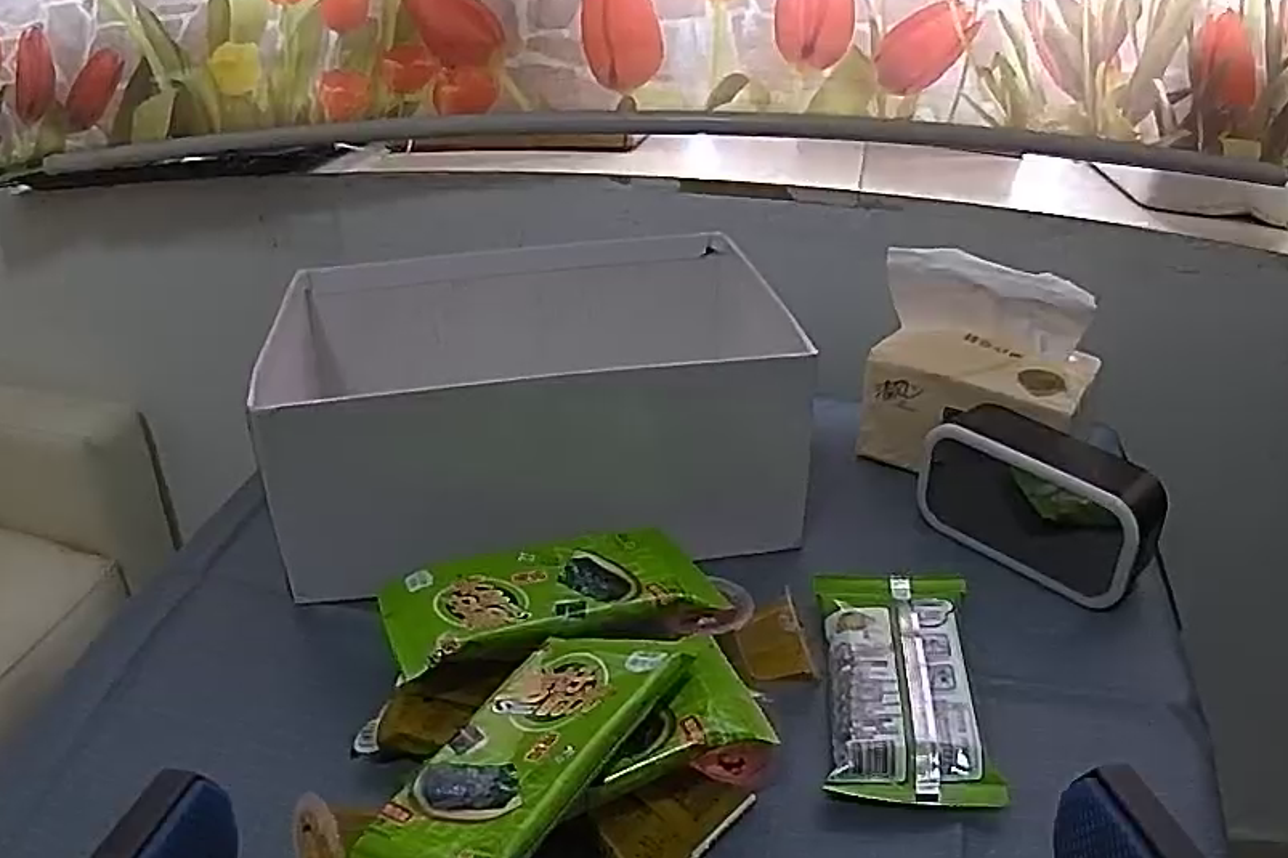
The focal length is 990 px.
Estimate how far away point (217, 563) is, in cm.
54.4
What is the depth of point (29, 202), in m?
0.909
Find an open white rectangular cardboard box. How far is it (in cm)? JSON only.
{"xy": [544, 414], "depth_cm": 47.7}
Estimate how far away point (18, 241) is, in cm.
93.9
